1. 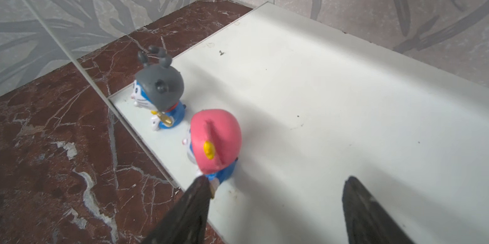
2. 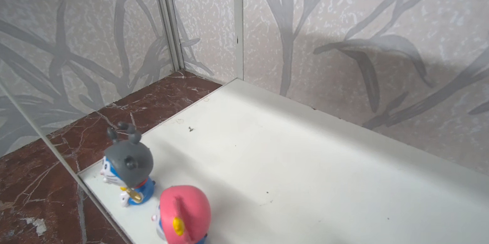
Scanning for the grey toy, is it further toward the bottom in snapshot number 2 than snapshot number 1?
yes

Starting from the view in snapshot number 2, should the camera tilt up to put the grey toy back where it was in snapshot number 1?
no

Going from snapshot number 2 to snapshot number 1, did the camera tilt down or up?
down

